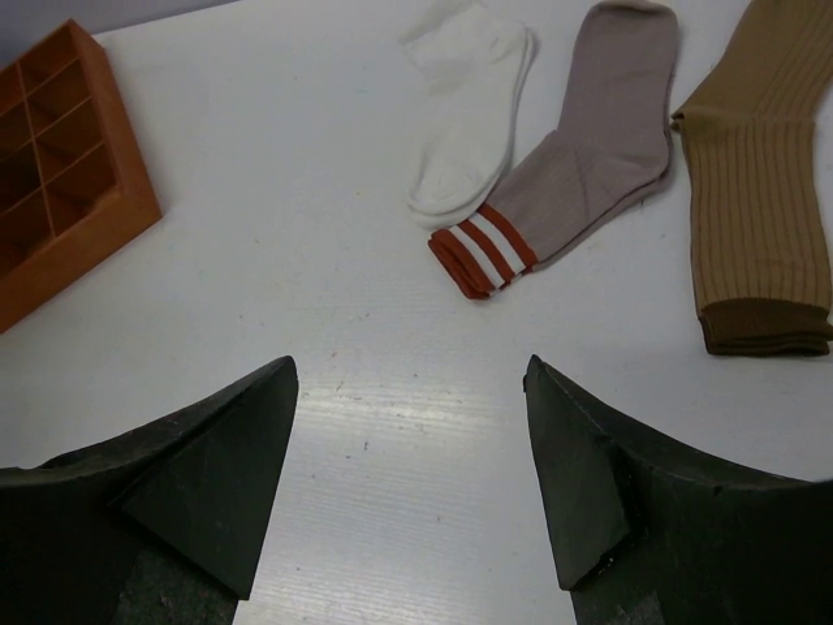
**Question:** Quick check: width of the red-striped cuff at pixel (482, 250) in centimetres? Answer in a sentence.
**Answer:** Edge to edge, the red-striped cuff at pixel (482, 250) spans 6.1 centimetres.

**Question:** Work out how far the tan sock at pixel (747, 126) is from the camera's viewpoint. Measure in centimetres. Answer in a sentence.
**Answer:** The range from the camera to the tan sock at pixel (747, 126) is 35.9 centimetres.

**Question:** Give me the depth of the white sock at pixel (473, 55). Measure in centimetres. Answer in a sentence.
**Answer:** Looking through the camera, the white sock at pixel (473, 55) is about 47.4 centimetres away.

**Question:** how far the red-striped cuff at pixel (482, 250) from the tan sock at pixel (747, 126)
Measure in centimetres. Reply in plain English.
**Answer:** Straight-line distance, the red-striped cuff at pixel (482, 250) to the tan sock at pixel (747, 126): 20.6 centimetres.

